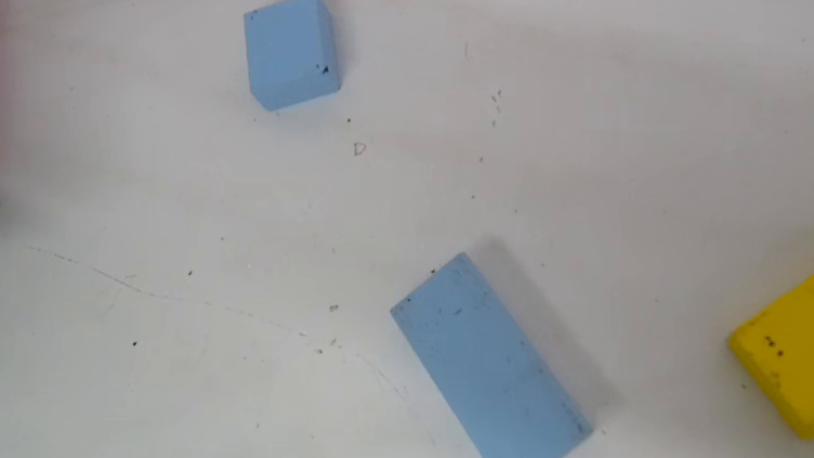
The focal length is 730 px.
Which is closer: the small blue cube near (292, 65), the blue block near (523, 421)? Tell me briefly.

The blue block, I think.

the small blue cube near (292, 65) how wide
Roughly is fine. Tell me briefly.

Best guess: 3 cm.

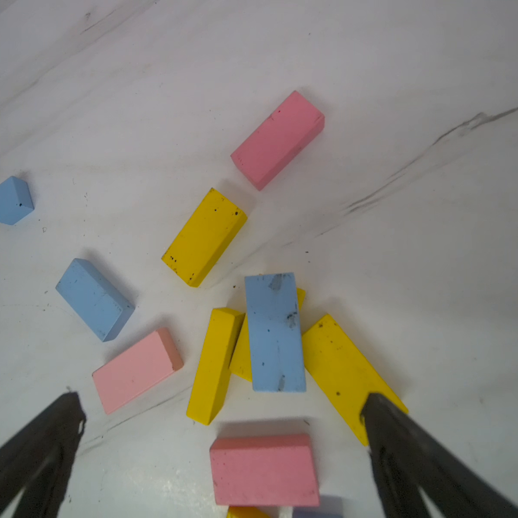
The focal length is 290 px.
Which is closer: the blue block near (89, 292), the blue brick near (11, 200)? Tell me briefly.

The blue block, I think.

